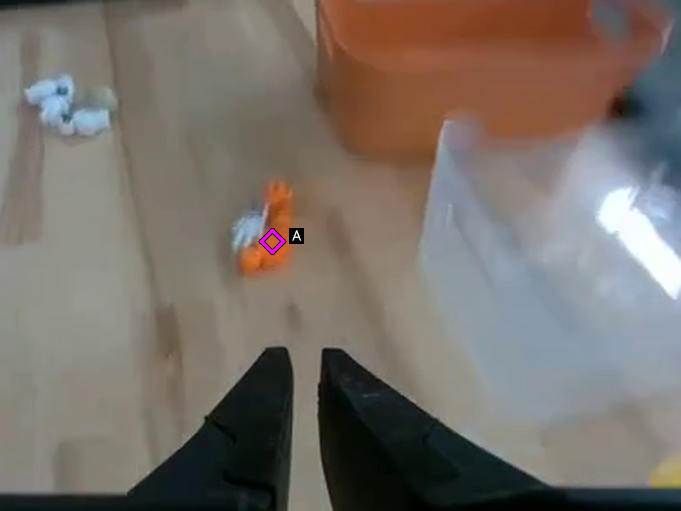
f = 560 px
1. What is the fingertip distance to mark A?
0.215 m.
